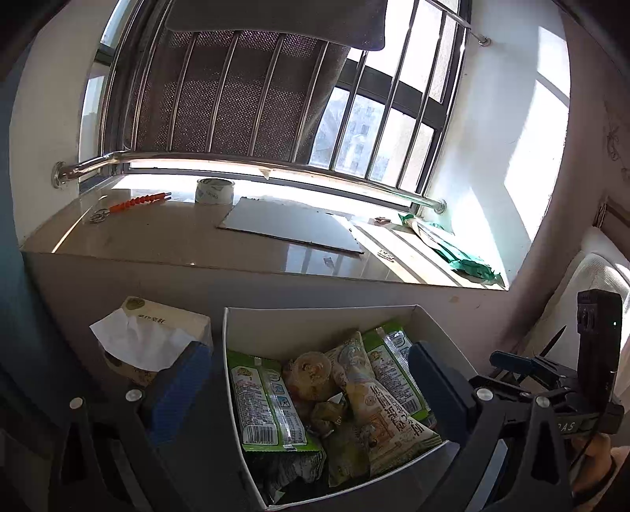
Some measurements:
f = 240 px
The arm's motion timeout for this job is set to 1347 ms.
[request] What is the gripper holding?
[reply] Nothing
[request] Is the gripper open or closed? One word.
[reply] Open
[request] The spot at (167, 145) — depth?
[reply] 54.9 cm
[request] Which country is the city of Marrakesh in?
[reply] Morocco
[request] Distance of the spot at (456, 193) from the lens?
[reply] 76.4 cm
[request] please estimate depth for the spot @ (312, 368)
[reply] 27.8 cm
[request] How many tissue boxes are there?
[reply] One
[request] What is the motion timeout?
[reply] 1347 ms
